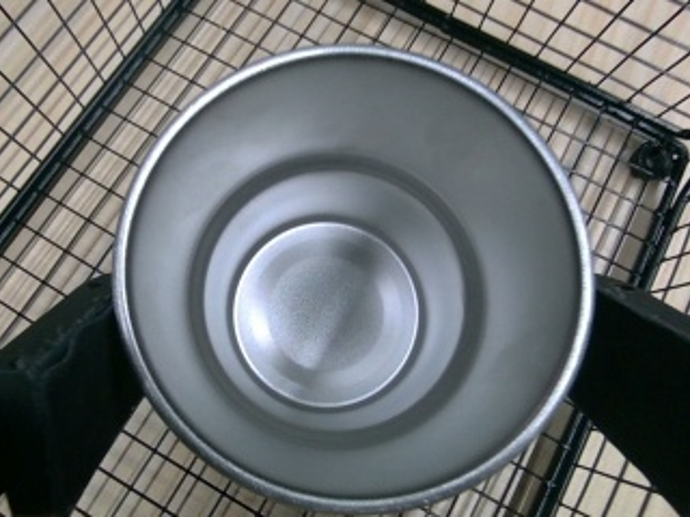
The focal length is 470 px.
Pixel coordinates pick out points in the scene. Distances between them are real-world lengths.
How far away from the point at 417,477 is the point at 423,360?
0.106ft

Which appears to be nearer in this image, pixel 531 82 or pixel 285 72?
pixel 285 72

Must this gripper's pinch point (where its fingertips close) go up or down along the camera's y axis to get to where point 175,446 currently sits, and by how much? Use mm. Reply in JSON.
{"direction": "down", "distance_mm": 55}

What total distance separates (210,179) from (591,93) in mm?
165

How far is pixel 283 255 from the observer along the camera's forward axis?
11.0 cm

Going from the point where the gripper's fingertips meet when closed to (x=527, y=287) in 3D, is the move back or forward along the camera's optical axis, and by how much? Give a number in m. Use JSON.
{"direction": "back", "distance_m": 0.025}

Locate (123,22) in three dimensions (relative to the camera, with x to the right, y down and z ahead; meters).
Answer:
(-0.092, -0.099, 0.188)

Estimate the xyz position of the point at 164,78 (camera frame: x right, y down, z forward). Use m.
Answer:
(-0.073, -0.073, 0.184)

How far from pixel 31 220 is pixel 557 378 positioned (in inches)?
6.98

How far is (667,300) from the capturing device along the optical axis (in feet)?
0.603

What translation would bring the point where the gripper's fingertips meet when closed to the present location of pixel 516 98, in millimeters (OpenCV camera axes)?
(68, -72, 79)

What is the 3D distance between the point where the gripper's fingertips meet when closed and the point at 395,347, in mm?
18

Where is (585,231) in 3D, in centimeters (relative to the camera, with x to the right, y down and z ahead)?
(3.8, -0.4, 7.8)

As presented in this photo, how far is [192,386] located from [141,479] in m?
0.094

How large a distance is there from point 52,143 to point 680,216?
0.239 meters

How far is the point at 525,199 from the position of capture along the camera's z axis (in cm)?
8.9

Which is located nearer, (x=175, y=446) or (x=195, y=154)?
(x=195, y=154)

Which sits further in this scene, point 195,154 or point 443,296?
point 443,296

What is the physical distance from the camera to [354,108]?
0.094m

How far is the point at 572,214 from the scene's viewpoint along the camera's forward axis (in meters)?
0.081

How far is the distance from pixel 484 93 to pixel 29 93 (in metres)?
0.180

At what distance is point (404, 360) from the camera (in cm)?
10.8

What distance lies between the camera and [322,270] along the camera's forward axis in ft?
0.368

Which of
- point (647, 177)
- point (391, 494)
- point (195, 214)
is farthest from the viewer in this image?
point (647, 177)

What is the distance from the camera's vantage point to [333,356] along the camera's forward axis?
0.108 m

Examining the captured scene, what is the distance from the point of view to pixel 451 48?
0.643 feet

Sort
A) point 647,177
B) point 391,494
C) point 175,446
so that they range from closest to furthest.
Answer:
point 391,494 → point 175,446 → point 647,177
